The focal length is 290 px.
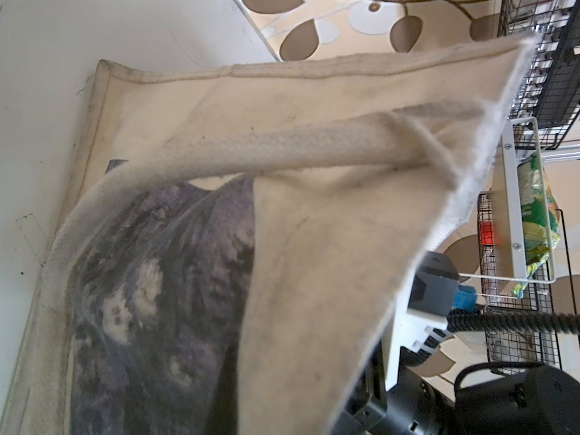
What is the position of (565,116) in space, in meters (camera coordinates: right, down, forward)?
(0.364, -0.128, 0.439)

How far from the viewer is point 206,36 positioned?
14.98 inches

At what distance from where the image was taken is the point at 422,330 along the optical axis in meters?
0.209

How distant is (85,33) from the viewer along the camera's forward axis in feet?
0.781

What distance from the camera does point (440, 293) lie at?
7.77 inches

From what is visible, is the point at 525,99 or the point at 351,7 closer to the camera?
the point at 525,99

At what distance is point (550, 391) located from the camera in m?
0.211

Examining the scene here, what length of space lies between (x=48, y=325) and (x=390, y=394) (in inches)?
10.04

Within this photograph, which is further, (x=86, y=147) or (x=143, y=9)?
(x=143, y=9)

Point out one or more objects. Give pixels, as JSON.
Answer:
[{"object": "bag", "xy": [305, 258]}]

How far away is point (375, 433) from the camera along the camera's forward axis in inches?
9.12

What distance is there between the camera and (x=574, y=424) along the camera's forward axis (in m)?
0.205

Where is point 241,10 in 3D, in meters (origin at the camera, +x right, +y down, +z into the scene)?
(-0.084, -0.332, 0.470)

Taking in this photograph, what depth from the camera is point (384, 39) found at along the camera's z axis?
1.757ft

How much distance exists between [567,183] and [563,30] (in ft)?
2.002

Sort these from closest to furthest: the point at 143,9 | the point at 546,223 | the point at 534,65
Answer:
the point at 143,9
the point at 534,65
the point at 546,223

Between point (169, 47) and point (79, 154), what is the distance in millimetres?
173

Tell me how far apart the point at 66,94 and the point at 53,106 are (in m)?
0.016
